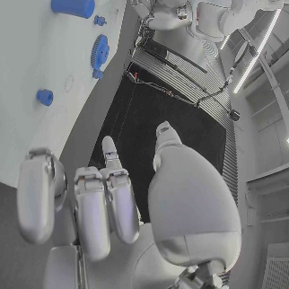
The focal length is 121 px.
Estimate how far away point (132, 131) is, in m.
0.946
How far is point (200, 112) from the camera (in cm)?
120.0
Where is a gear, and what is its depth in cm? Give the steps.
Location: (99, 51)
Edges: (96, 68), (104, 35)
Apparent span = √((104 - 96)² + (68 - 35)²) = 34 px
True span ≈ 5.9 cm
Depth = focal length × true span / apparent span = 121 × 5.9 / 34 = 21.0 cm
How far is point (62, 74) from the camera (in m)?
0.131
